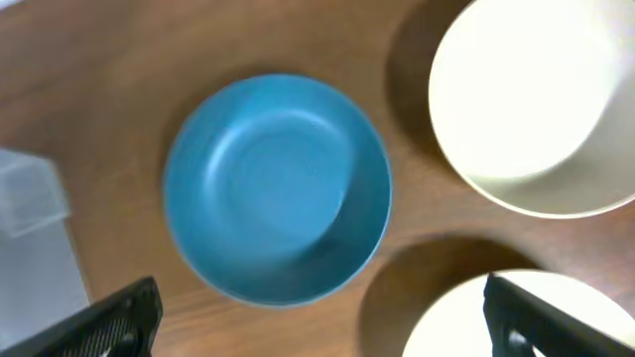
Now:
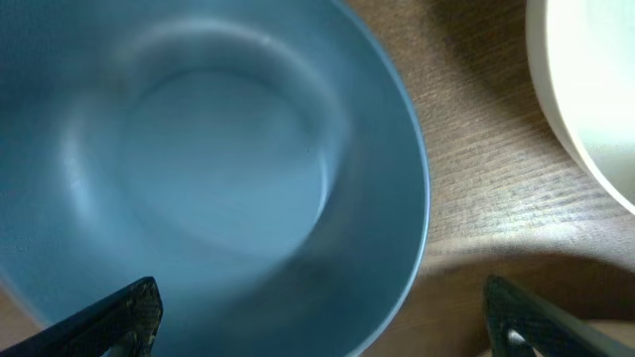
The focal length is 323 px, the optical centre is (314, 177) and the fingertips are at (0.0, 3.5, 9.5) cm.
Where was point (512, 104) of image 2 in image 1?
[420, 143]
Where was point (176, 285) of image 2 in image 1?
[255, 254]
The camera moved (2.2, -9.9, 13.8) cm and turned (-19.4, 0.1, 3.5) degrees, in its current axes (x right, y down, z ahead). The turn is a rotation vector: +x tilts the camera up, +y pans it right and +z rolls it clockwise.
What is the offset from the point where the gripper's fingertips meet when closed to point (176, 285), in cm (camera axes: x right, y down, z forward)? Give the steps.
In image 1: (255, 254)
Lens distortion: small
With the camera's turn undone = (255, 254) rotated by (19.4, -0.1, -3.5) degrees = (257, 147)
Parallax in y = 147 - 285 = -138 px
Pixels from centre = 147 - 177 = -30 px
Depth = (focal length * move down - pixels from centre * move ahead) / parallax = (323 * (-9.9) - (-30) * 13.8) / (-138) = (-3197.7 - (-414)) / (-138) = -2783.7 / (-138) = 20.2 cm
Right of the camera = (x - centre x) * depth / focal length = (176 - 314) * 20.2 / 323 = -8.6 cm
Down from the camera = (y - centre y) * depth / focal length = (285 - 177) * 20.2 / 323 = 6.8 cm
Offset = (right, down, depth) - fingertips = (-8.6, 6.8, 20.2) - (0.0, 3.5, 9.5) = (-8.6, 3.3, 10.7) cm
If I closed now, would that point be between the fingertips? no
